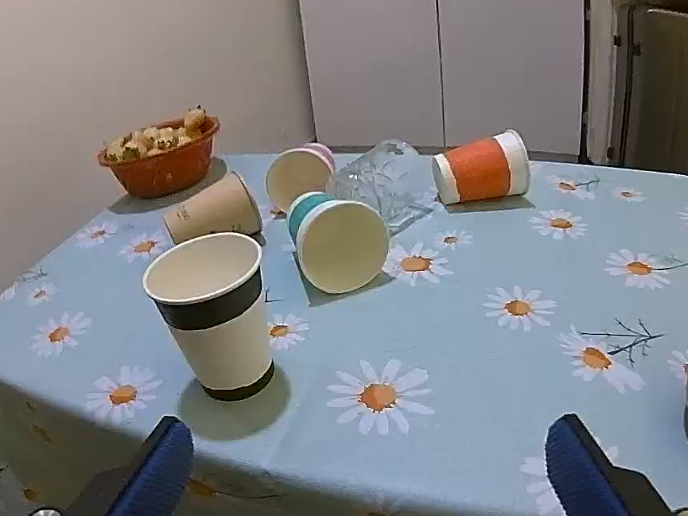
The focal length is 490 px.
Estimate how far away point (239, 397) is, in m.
0.308
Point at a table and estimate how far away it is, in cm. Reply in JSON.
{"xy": [530, 481], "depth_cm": 23.7}
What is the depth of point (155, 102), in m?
1.024
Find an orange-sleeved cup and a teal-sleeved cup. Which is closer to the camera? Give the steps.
Orange-sleeved cup: at (483, 168), depth ≈ 47.5 cm
Teal-sleeved cup: at (339, 242), depth ≈ 37.7 cm
Compare the depths: 37.7 < 47.5
Answer: teal-sleeved cup
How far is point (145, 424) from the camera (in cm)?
29.5
